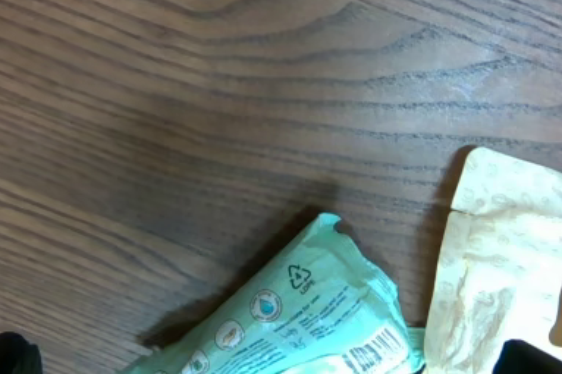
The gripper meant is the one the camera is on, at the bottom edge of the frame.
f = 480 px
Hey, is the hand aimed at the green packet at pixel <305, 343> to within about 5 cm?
nope
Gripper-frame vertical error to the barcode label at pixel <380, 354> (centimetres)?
7.4 down
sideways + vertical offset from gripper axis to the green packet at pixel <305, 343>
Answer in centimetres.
1.9 to the right / 6.8 down
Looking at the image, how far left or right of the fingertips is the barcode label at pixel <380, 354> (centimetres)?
5.0 to the right
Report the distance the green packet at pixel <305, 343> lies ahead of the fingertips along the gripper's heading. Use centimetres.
7.6
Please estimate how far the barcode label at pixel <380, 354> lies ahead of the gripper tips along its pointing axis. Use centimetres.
7.7
